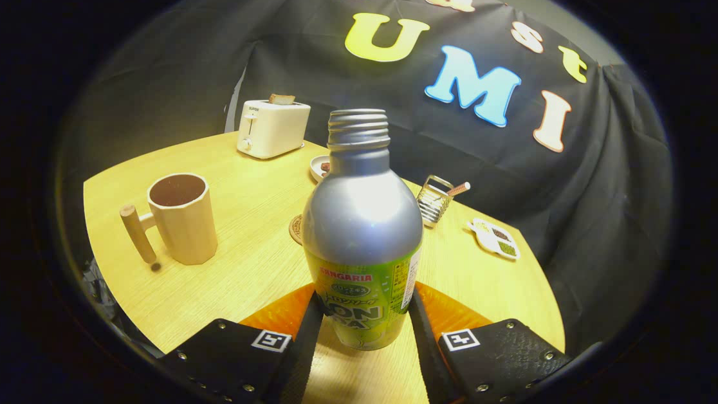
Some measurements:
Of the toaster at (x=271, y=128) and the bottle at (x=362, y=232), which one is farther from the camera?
toaster
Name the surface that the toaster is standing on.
A light wooden table
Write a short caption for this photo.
Gripper holding a metal bottle
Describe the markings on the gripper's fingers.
Black-and-white square markers
